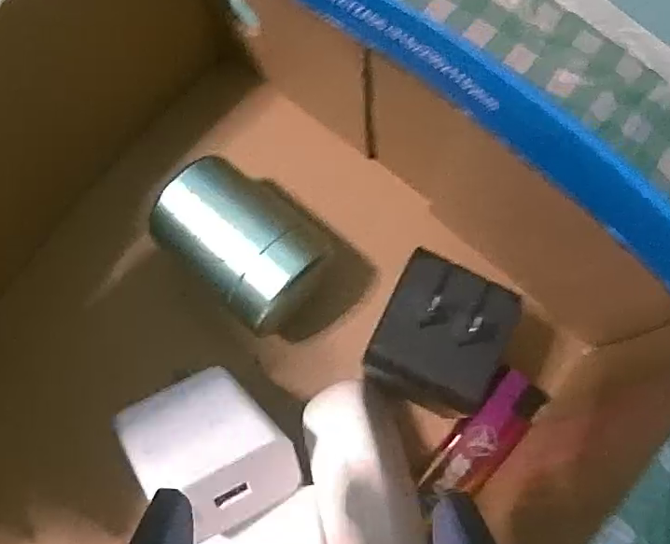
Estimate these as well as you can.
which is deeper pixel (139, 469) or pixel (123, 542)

Pixel (123, 542)

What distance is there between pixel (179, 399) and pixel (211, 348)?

4.7 centimeters

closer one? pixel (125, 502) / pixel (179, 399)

Pixel (179, 399)

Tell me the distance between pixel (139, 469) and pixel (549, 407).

15.6 centimeters

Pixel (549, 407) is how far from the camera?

21.4 centimeters

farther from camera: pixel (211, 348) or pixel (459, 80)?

Pixel (211, 348)

